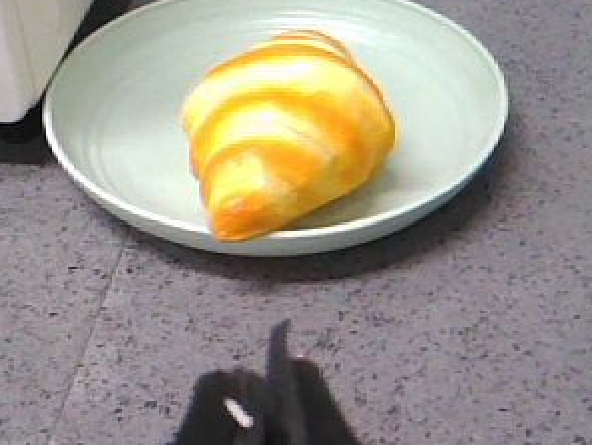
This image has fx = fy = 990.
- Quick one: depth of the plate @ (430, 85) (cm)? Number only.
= 44.9
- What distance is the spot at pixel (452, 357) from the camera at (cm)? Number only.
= 34.1
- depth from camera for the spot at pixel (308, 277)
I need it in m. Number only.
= 0.371
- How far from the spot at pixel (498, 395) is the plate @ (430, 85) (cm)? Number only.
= 16.9
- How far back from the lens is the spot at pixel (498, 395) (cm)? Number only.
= 32.9
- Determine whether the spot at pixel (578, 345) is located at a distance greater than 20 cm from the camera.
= yes
